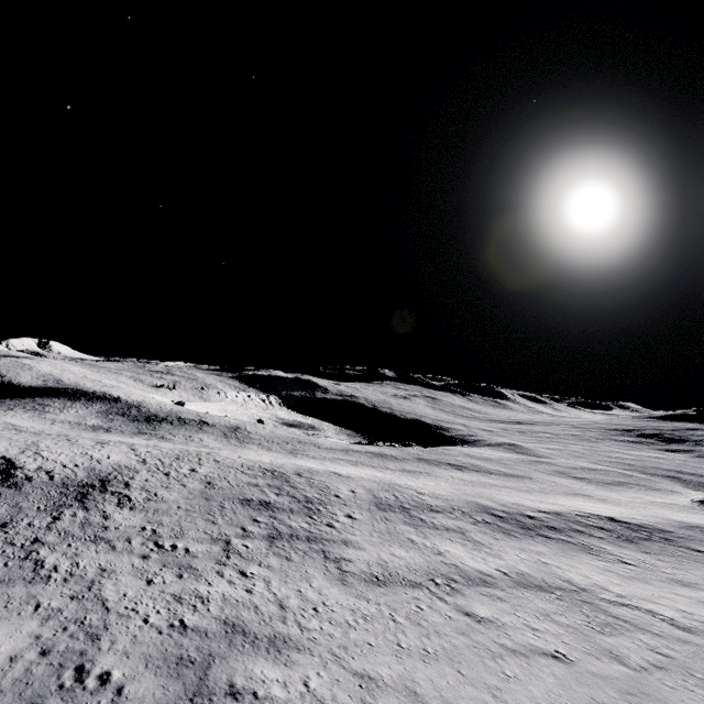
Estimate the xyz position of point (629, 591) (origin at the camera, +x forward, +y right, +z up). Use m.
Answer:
(22.94, 18.10, -15.59)

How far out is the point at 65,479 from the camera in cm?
3278

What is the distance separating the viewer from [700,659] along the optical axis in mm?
15617

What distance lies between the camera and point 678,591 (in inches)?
928

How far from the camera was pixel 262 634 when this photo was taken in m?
15.5

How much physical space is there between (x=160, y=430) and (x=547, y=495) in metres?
78.0

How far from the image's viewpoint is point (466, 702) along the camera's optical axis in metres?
12.2

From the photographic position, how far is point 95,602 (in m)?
17.1

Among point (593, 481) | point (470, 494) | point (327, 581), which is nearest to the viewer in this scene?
point (327, 581)

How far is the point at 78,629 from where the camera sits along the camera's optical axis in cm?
1506

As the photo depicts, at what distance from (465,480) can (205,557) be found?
1982 inches

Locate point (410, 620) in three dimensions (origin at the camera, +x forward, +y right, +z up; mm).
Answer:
(17359, 2902, -13264)

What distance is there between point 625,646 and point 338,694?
45.4ft

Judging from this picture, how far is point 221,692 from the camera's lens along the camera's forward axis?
12125 mm

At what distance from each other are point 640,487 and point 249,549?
275ft

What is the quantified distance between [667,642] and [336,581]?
1653 centimetres

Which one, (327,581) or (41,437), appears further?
(41,437)

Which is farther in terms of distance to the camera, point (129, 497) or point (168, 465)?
point (168, 465)

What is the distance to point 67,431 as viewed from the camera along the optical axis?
66.9 m

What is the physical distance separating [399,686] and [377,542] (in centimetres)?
1483

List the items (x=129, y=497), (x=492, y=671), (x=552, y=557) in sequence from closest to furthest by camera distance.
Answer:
1. (x=492, y=671)
2. (x=552, y=557)
3. (x=129, y=497)

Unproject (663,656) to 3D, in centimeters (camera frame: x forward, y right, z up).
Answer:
(1569, 1390, -1355)

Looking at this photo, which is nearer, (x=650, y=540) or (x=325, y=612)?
(x=325, y=612)
